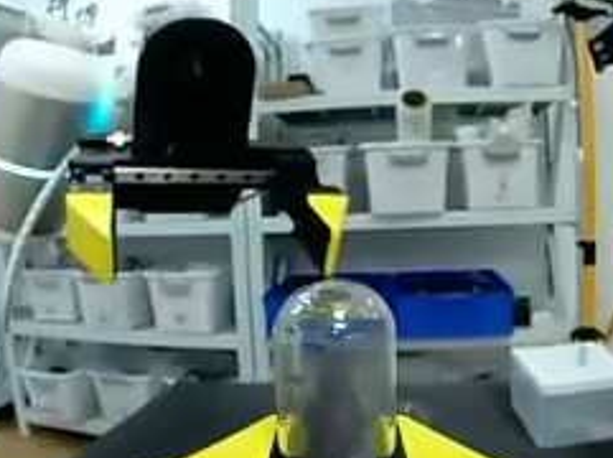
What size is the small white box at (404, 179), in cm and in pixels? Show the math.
Real size ≈ 25.5 cm
Opposite edges: (367, 179), (446, 179)
Size in pixels = 446 - 367 = 79 px
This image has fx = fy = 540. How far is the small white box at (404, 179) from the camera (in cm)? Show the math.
Depth = focal length · real size / size in pixels = 540 · 25.5 / 79 = 174.3 cm
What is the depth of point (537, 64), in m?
1.713
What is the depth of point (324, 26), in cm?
191.9
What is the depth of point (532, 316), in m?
1.830
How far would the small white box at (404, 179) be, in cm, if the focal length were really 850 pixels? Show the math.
Depth = focal length · real size / size in pixels = 850 · 25.5 / 79 = 274.4 cm
